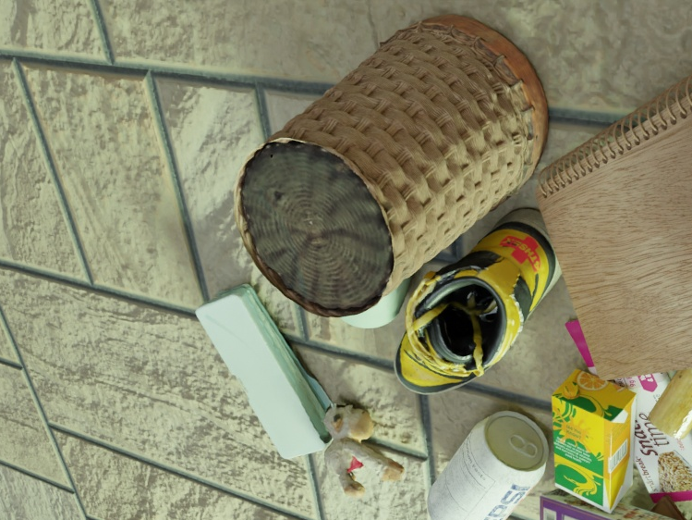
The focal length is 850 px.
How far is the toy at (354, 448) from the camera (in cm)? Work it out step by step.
Endpoints: (335, 404), (383, 480)
Real size ≈ 9.6 cm
Apparent size = √((383 - 335)² + (480 - 404)²) = 90 px
Depth = focal length · real size / apparent size = 850 · 9.6 / 90 = 90.7 cm
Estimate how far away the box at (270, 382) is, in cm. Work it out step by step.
Endpoints: (223, 292), (318, 452)
Real size ≈ 20.0 cm
Apparent size = √((318 - 223)² + (452 - 292)²) = 186 px
Depth = focal length · real size / apparent size = 850 · 20.0 / 186 = 91.4 cm
